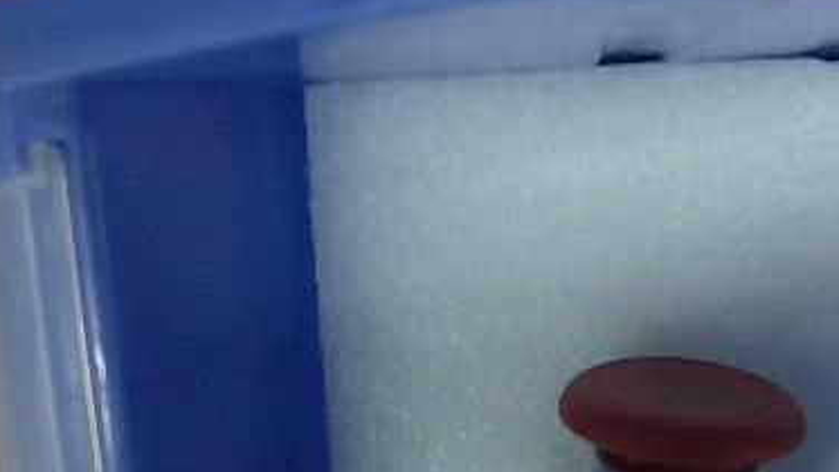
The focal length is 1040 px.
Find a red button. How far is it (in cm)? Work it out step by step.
Location: (673, 423)
Endpoints: (565, 424), (804, 424)
Span in the image = 804 - 565 = 239 px
Real span ≈ 3.8 cm
Distance from the camera = focal length · real span / span in the image = 1040 · 3.8 / 239 = 16.5 cm
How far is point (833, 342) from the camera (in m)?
0.182
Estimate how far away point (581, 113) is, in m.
0.179
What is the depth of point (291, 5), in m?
0.088
